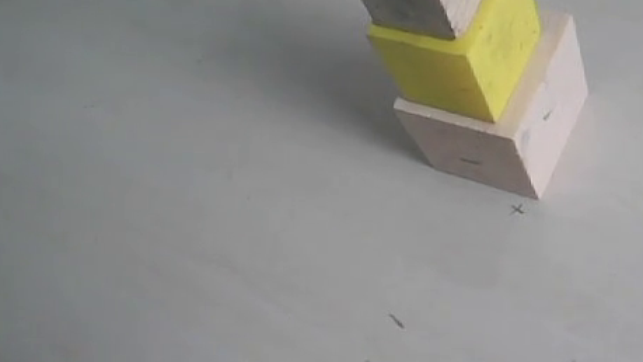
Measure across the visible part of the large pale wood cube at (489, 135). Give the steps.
Real size: about 10.8 cm
Edge pixels: (436, 167), (584, 79)
Size in the image = sqrt((584 - 436)^2 + (167 - 79)^2) = 172 px
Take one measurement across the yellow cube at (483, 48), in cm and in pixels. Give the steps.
Real size: about 8.2 cm
Edge pixels: (401, 88), (540, 21)
Size in the image = sqrt((540 - 401)^2 + (88 - 21)^2) = 154 px
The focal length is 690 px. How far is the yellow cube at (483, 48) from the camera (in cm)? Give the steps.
Depth = focal length * real size / size in the image = 690 * 8.2 / 154 = 36.7 cm
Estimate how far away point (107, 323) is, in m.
0.542
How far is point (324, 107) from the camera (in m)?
0.534
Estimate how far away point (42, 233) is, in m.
0.602
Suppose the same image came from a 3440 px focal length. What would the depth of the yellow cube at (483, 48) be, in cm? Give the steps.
Depth = focal length * real size / size in the image = 3440 * 8.2 / 154 = 183.2 cm
